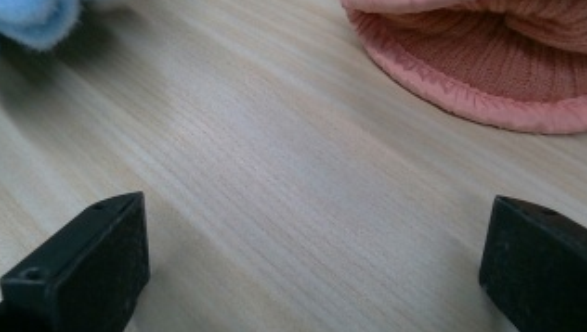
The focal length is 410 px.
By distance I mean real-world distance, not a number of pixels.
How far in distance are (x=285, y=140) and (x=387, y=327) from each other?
5.9cm

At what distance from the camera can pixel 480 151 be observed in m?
0.12

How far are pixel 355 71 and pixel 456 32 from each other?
0.104 ft

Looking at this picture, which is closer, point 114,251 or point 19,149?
point 114,251

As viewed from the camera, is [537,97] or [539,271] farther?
[537,97]

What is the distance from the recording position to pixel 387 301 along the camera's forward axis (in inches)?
3.88

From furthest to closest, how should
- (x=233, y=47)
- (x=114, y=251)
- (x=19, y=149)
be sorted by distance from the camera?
(x=233, y=47) > (x=19, y=149) > (x=114, y=251)

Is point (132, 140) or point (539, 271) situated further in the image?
point (132, 140)

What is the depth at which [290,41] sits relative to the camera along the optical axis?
0.471ft

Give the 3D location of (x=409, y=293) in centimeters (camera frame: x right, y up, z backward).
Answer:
(2.9, -3.2, -10.0)

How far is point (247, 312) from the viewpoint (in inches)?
3.78

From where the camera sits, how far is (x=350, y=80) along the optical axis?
13.5 cm

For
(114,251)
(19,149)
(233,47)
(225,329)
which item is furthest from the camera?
(233,47)

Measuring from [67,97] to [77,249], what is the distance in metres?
0.09

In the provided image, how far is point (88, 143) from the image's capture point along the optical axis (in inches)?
4.70

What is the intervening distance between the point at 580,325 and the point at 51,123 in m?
0.14

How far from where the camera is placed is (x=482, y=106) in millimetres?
127

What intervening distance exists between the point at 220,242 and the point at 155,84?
6.0 cm

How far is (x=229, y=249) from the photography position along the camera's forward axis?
0.342 ft

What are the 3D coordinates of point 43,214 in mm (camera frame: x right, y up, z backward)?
(-69, -13, -107)

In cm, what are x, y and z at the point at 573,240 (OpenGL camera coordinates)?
(4.5, -1.2, -6.6)

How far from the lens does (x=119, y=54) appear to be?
0.14 m

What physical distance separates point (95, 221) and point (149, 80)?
0.244ft
